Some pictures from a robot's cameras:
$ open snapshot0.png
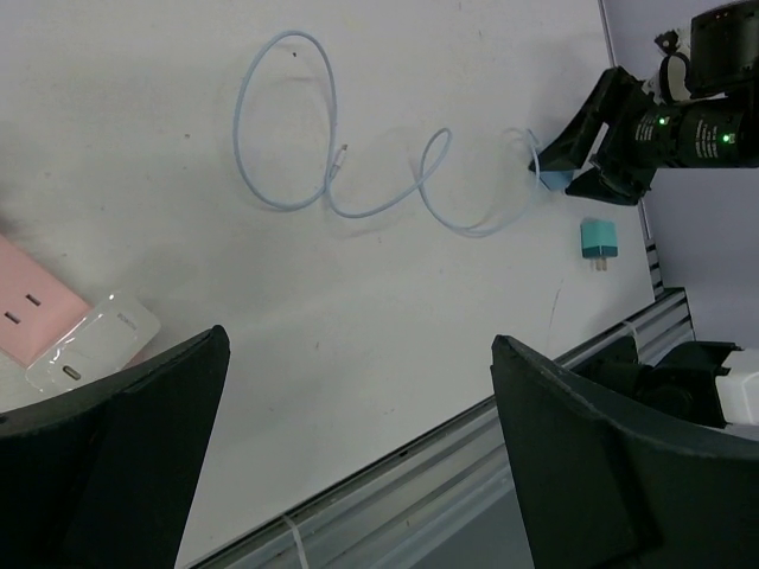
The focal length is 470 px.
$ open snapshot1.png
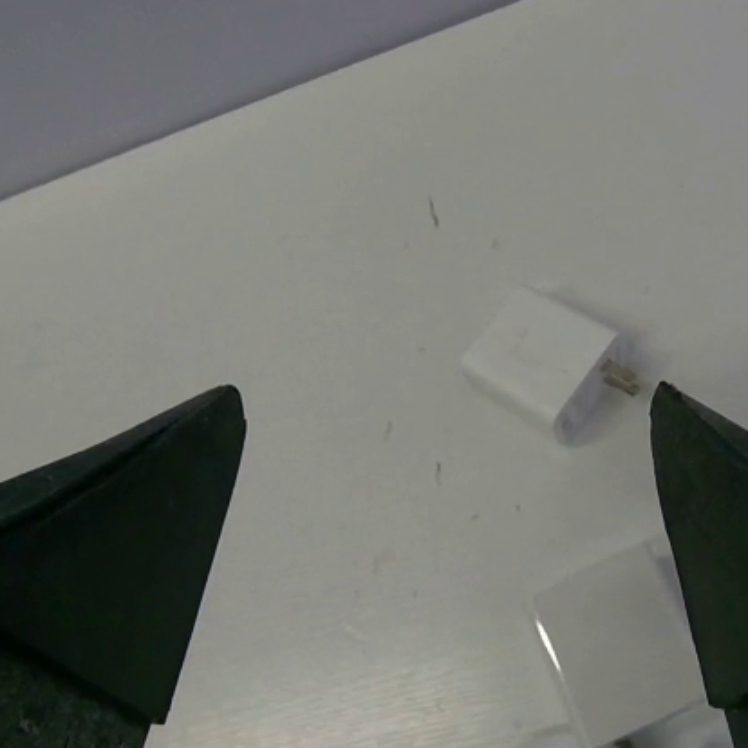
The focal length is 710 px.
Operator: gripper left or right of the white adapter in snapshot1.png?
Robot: Left
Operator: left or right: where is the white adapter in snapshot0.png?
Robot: Left
